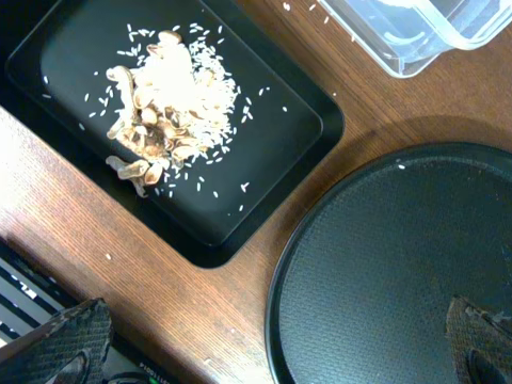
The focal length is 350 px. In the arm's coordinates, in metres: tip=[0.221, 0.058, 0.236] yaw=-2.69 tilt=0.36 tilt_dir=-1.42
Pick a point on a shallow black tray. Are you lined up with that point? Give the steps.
Shallow black tray: pixel (30, 41)
Where the gripper would land: (252, 199)
Error right in the picture: about -0.194 m
Error up in the picture: about 0.142 m
Picture right, in the arm's axes = (cos(yaw), sin(yaw)) = (cos(-2.69), sin(-2.69)) = (-0.900, -0.436)
Picture up, in the arm's axes = (-sin(yaw), cos(yaw)) = (0.436, -0.900)
Move = error right * picture right + error up * picture up = -0.194 * (-0.900, -0.436) + 0.142 * (0.436, -0.900) = (0.237, -0.043) m
New position = tip + move = (0.221, 0.058) + (0.237, -0.043) = (0.458, 0.015) m
Length of the move = sqrt(0.237^2 + (-0.043)^2) = 0.241 m
Lined up (within 0.02 m)? 0.241 >= 0.02, so no
